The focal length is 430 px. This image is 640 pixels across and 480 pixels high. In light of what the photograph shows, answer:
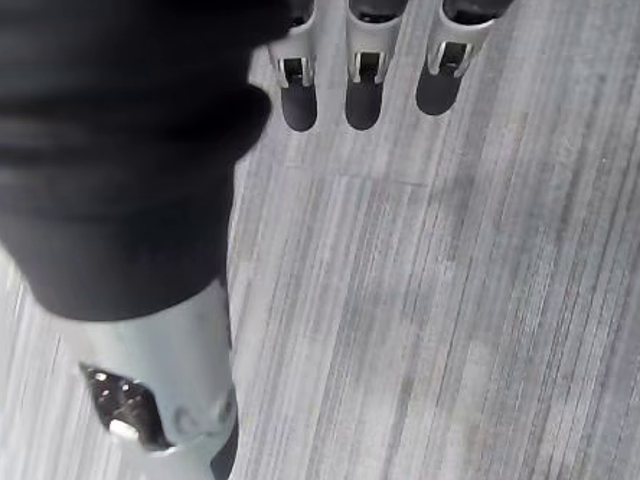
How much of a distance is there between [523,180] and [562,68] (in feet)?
0.492

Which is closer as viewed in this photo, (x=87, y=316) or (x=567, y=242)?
(x=87, y=316)

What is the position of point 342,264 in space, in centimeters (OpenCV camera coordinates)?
(3.4, 3.7, 68.7)

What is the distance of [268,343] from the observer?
0.739m

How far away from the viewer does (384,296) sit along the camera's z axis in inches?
25.14

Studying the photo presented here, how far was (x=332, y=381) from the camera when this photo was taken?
2.163ft

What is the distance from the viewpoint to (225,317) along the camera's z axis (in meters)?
0.071

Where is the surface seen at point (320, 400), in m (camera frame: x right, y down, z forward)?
(0.000, 0.243, 0.665)

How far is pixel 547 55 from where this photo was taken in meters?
0.571

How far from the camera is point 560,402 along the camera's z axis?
500mm

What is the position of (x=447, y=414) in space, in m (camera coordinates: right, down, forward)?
(0.160, 0.220, 0.561)

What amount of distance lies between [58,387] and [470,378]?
1.026 meters

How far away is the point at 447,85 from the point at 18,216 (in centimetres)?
15.0

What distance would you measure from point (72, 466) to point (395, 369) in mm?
861

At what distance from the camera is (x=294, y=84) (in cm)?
17.1

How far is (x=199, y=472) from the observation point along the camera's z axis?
0.076m

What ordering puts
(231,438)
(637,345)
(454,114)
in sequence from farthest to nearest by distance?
(454,114) → (637,345) → (231,438)

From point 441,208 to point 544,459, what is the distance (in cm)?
32.1

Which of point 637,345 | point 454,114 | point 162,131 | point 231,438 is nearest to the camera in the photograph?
point 162,131

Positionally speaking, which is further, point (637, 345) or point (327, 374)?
point (327, 374)

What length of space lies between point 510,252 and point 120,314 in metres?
0.561

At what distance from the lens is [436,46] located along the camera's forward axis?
11.6 cm

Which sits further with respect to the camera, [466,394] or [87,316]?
[466,394]
